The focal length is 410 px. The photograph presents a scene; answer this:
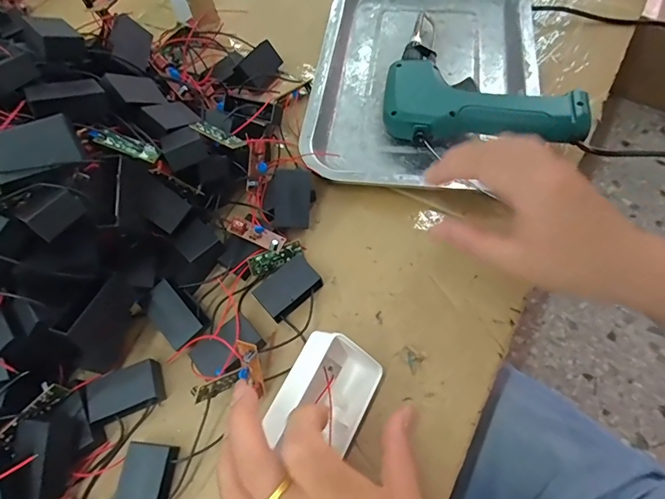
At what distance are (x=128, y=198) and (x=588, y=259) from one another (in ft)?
1.01

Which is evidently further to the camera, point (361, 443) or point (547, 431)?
point (547, 431)

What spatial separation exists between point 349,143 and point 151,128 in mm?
173

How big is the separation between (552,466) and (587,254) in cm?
25.0

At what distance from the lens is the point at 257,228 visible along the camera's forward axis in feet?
1.07

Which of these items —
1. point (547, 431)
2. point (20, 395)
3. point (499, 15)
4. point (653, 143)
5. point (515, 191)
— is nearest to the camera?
point (515, 191)

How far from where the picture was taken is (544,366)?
41.13 inches

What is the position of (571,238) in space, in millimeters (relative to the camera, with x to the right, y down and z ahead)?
(142, -7, 244)

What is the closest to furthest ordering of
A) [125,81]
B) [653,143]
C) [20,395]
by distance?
[20,395], [125,81], [653,143]

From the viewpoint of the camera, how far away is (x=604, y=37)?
17.10 inches

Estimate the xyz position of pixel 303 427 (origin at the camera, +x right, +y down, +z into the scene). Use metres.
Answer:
(-0.014, 0.082, 0.190)

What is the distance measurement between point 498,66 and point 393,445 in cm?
37.5

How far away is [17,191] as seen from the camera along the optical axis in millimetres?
265

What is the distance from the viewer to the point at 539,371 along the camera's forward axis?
1.05 meters

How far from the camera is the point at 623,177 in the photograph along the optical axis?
1.30 m

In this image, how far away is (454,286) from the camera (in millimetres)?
320

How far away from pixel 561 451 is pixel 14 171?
49.7 cm

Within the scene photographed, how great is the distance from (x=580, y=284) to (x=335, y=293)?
0.550 feet

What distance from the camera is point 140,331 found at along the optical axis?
1.068 ft

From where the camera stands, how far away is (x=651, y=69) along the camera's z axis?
3.962ft

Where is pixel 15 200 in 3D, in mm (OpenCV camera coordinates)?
(-211, -32, 273)

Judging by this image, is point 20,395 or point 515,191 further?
point 20,395

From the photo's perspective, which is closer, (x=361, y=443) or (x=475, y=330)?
(x=361, y=443)
